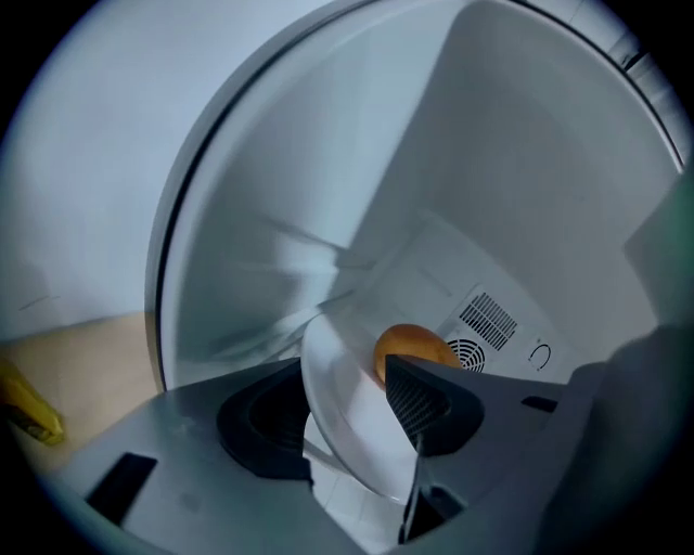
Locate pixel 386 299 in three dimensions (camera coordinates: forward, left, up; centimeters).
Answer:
(20.6, -4.8, -2.9)

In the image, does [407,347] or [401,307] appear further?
[401,307]

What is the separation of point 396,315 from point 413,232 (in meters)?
0.108

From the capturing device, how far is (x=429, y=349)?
102mm

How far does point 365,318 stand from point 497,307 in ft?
0.571

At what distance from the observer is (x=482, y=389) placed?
1.52 inches

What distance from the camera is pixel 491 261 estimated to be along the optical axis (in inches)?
6.48

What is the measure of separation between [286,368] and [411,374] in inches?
2.36

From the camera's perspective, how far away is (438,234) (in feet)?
0.609

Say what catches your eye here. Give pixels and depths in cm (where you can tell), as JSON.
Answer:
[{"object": "vent", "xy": [486, 321], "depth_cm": 17.0}, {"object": "white plate", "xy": [336, 378]}]

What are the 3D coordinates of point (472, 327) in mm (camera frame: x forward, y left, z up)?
(175, -157, -65)

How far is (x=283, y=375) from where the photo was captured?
65 millimetres

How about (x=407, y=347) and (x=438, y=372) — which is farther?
(x=407, y=347)

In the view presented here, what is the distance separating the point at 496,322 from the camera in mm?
166

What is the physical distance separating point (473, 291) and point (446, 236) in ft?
0.250

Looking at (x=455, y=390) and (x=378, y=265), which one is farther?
(x=378, y=265)

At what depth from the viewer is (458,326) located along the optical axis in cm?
18.0

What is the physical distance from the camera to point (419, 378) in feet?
0.200
